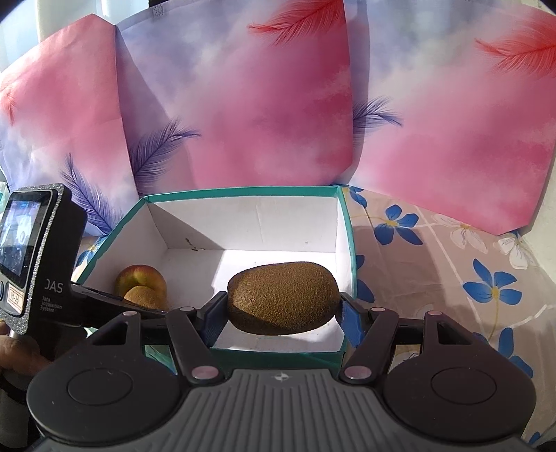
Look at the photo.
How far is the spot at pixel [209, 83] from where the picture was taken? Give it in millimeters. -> 356 millimeters.
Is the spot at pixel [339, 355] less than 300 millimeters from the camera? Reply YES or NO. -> YES.
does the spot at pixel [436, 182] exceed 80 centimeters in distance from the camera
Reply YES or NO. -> NO.
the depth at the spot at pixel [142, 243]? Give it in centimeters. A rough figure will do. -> 35 centimeters.
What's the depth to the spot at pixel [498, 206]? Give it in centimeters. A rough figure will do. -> 31 centimeters.
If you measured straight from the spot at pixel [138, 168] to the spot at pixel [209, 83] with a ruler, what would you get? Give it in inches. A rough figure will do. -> 8 inches.
